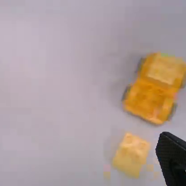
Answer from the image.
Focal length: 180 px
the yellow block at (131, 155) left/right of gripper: Right
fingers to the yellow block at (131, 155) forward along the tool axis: 3.2 inches
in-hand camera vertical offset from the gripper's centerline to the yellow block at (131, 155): Down: 4.1 inches
